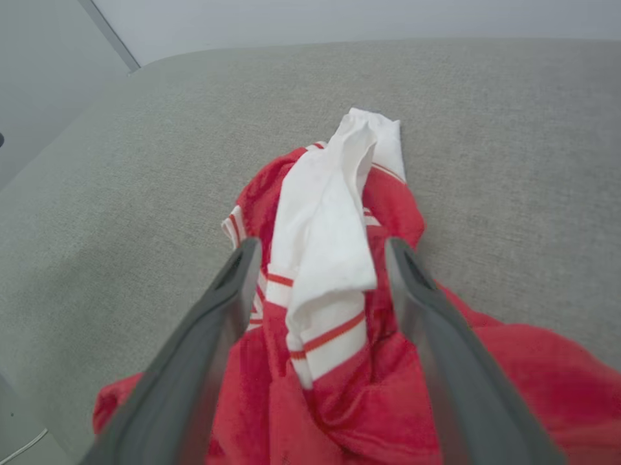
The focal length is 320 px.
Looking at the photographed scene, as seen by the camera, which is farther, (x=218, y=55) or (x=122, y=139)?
(x=218, y=55)

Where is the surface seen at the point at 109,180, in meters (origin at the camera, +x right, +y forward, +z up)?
(-0.218, 0.346, 0.057)

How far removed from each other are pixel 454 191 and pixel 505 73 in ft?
0.489

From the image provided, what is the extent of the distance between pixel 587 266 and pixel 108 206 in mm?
389

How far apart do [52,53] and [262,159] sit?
0.835 m

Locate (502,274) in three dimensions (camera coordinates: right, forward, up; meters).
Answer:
(0.106, 0.171, -0.023)

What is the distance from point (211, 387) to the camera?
0.233 ft

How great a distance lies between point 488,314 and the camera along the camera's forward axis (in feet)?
0.536

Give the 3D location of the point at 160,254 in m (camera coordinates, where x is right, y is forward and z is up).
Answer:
(-0.122, 0.261, -0.017)

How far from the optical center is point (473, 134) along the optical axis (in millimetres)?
232

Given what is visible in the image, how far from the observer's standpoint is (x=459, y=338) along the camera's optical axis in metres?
0.070

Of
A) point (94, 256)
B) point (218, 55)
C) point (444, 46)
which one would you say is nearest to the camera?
point (94, 256)

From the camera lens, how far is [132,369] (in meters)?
0.223

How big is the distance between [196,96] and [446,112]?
0.306m

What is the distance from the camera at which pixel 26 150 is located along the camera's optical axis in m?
0.753

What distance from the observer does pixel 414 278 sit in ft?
0.292

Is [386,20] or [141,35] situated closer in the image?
[386,20]

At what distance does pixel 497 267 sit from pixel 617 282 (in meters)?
0.057

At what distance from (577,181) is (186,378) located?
23.6 centimetres

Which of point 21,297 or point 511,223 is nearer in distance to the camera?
point 511,223

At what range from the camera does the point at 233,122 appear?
0.334 metres

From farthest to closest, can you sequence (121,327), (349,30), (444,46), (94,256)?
(349,30)
(444,46)
(94,256)
(121,327)

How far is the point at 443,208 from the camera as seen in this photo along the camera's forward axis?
0.204 meters
